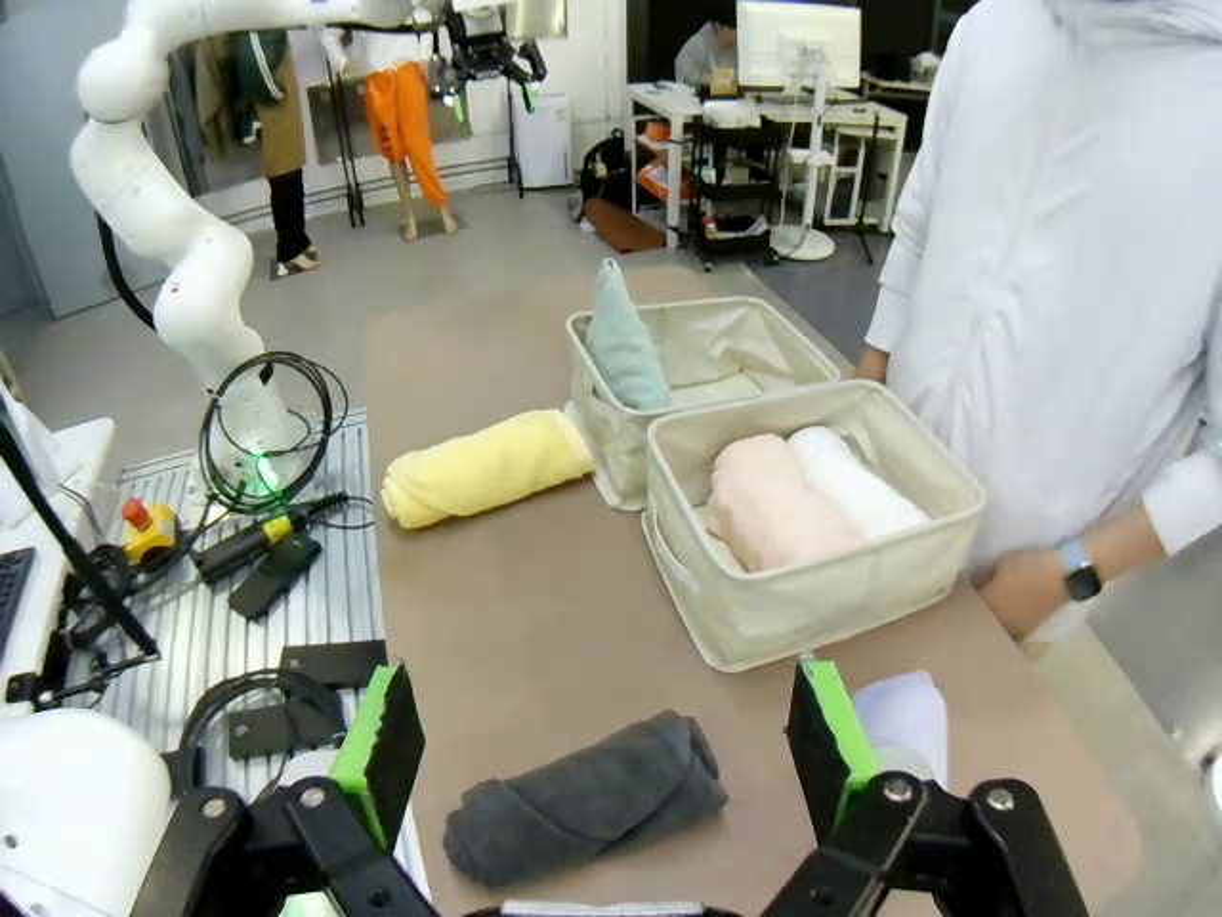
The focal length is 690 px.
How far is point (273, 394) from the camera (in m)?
0.96
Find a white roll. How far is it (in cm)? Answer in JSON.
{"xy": [881, 511], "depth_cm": 64.7}
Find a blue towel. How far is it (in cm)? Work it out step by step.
Pixel: (621, 348)
Endpoints: (590, 355), (645, 329)
Apparent size = √((645 − 590)² + (355 − 329)²) = 61 px
Real size ≈ 7.2 cm
Depth = focal length × real size / apparent size = 690 × 7.2 / 61 = 81.4 cm
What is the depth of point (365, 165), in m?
3.83
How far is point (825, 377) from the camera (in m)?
0.80
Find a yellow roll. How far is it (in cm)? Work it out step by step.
Pixel: (478, 472)
Endpoints: (384, 504), (581, 436)
Apparent size = √((581 − 384)² + (504 − 436)²) = 208 px
Real size ≈ 22.9 cm
Depth = focal length × real size / apparent size = 690 × 22.9 / 208 = 76.0 cm
